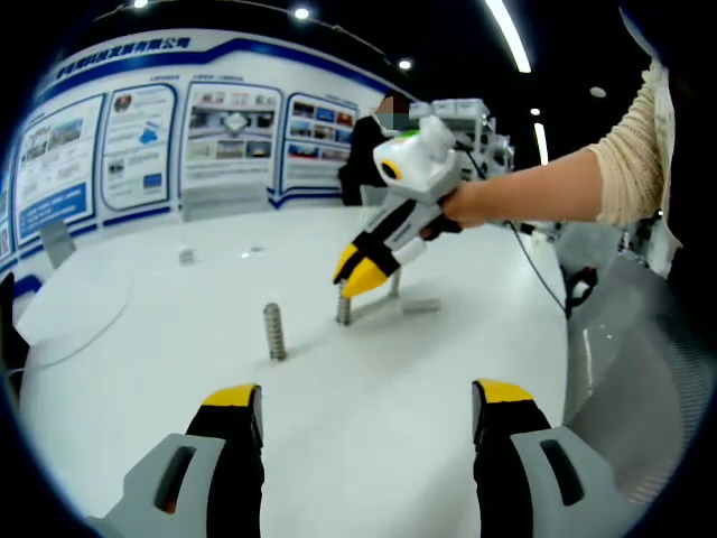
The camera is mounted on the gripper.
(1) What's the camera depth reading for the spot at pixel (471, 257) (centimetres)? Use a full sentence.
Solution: The photo places the spot at pixel (471, 257) at a depth of 60.7 centimeters.
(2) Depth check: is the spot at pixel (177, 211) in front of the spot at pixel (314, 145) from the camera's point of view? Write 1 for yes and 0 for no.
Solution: 1
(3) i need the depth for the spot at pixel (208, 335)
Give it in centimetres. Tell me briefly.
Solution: The spot at pixel (208, 335) sits 21.8 centimeters from the camera.
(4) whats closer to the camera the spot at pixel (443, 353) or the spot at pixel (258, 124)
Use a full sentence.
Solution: Out of the spot at pixel (443, 353) and the spot at pixel (258, 124), closest to the camera is the spot at pixel (443, 353).
